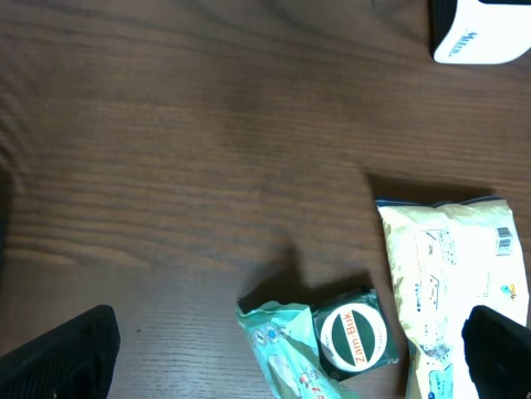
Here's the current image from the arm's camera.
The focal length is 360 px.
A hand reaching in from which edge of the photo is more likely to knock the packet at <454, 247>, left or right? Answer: right
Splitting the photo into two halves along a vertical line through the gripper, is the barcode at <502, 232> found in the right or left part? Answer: right
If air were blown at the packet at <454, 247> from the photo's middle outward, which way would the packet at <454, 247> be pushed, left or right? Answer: right
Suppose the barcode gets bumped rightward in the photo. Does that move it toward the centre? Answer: no
